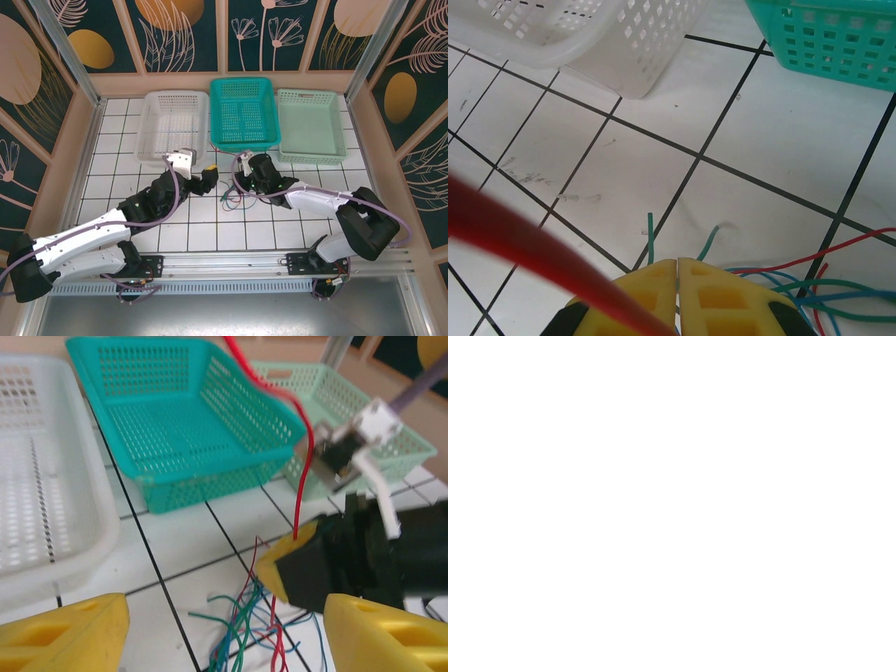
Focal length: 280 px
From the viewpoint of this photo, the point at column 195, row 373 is 21.8 inches away.
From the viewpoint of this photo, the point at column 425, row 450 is 18.9 inches away.
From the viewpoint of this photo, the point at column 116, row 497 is 14.7 inches away.
